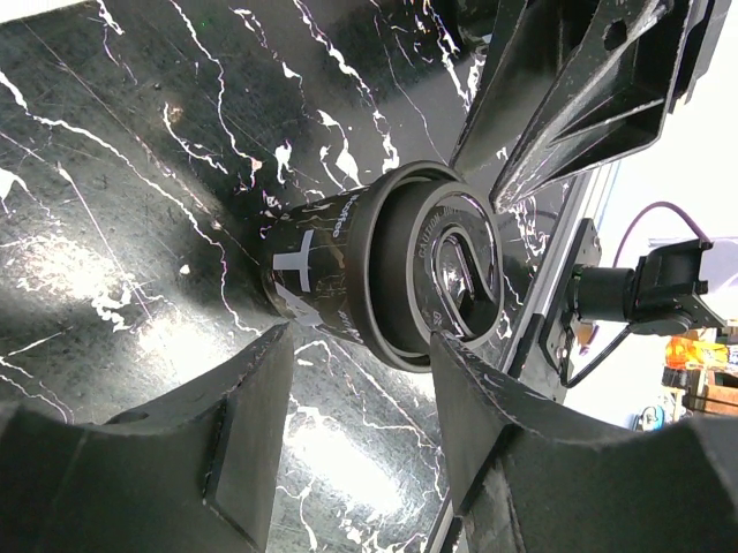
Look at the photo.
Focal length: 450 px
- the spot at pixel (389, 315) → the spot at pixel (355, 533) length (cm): 20.4
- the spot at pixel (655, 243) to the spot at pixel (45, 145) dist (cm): 88.3
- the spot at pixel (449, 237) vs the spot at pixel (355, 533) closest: spot at pixel (449, 237)
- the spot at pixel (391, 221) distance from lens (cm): 16.8
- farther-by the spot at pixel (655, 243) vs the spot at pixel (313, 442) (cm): 52.1
